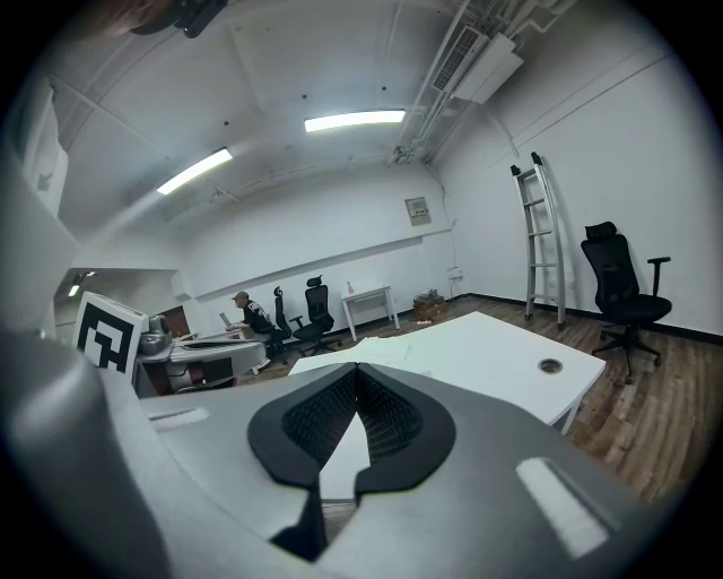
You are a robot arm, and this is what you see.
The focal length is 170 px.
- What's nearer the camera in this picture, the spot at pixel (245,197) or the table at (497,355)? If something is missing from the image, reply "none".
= table at (497,355)
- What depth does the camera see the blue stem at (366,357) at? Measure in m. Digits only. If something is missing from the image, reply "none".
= none
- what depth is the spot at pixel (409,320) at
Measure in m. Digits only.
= 2.65
